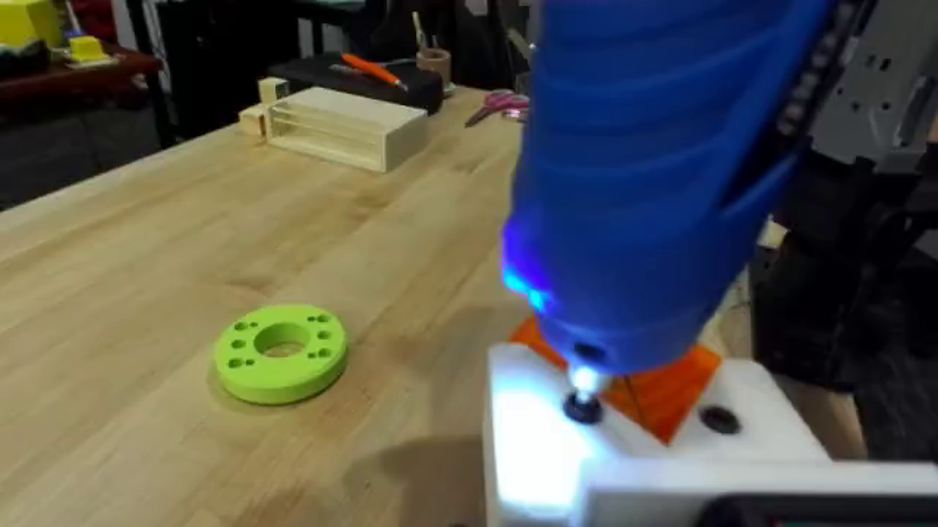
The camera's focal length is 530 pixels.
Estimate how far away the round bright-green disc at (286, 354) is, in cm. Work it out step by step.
Actual size: about 8.6 cm
Edge pixels: (214, 354), (345, 354)
Size in the image = 345 - 214 = 131 px
Distance from the camera = focal length * actual size / size in the image = 530 * 8.6 / 131 = 34.8 cm
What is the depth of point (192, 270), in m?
0.471
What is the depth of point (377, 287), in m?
0.470
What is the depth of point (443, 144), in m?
0.771
